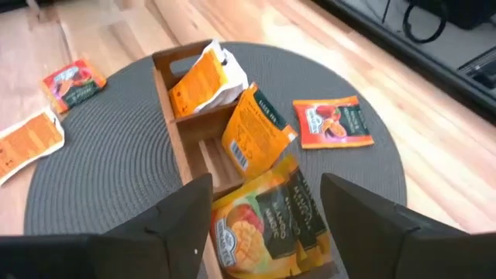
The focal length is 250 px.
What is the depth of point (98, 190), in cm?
24.1
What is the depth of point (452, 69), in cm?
30.7
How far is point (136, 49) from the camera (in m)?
0.362
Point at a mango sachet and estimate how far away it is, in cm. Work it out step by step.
Position in the image: (267, 217)
Edge pixels: (217, 250), (316, 204)
Size in the image = sqrt((316 - 217)**2 + (250 - 204)**2) = 109 px
Physical size ~ 7.5 cm
Depth = focal length * physical size / size in the image = 250 * 7.5 / 109 = 17.2 cm
